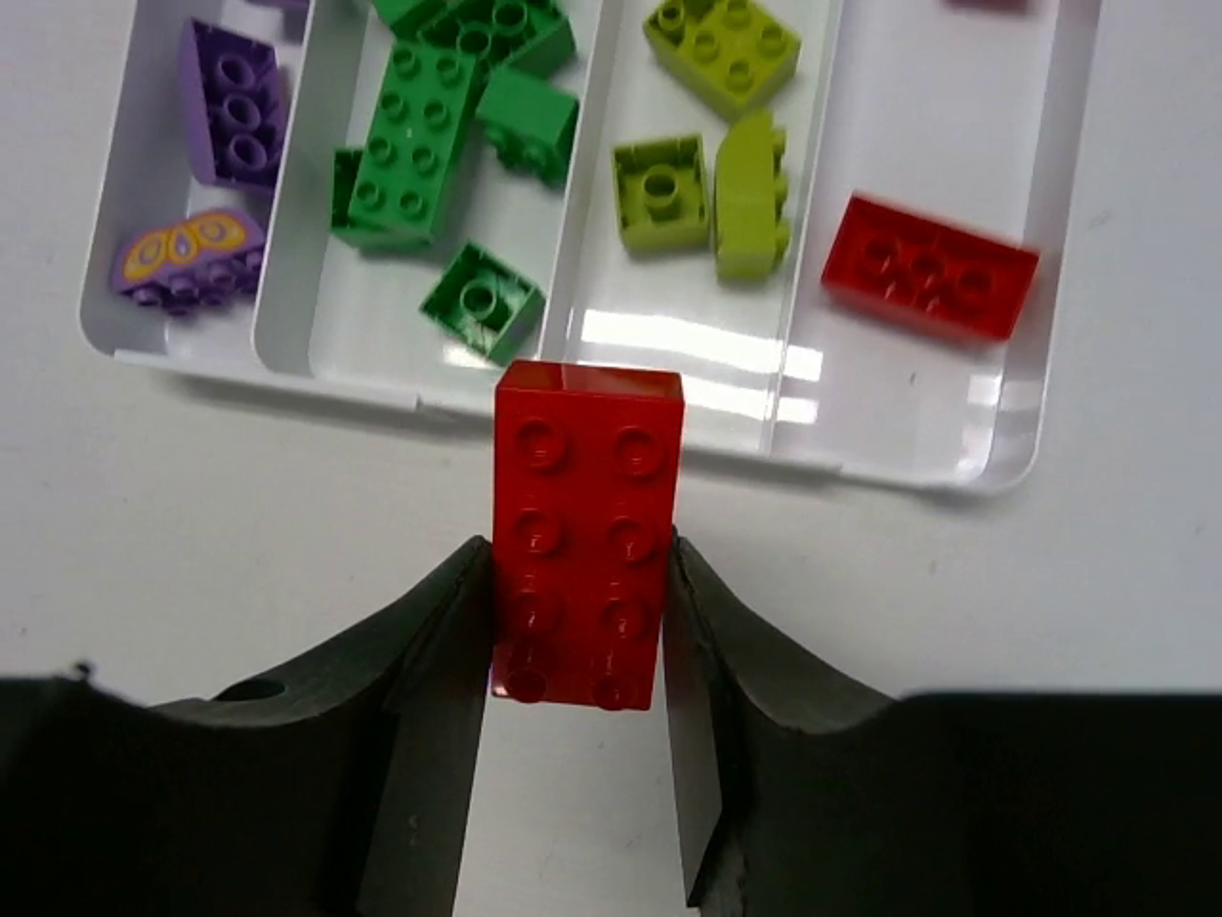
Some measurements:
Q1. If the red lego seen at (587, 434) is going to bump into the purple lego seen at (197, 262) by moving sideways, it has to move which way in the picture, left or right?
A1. Left.

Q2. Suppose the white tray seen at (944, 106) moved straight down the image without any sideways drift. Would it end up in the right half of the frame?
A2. Yes.

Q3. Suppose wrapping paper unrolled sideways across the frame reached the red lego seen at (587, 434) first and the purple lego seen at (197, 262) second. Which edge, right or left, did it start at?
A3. Right.

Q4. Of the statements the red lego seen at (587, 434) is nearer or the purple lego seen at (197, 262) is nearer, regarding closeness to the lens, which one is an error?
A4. The purple lego is nearer.

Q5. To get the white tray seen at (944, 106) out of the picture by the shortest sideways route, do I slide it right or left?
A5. Right.

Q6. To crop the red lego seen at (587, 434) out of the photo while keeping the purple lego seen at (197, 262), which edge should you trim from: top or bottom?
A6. Bottom.

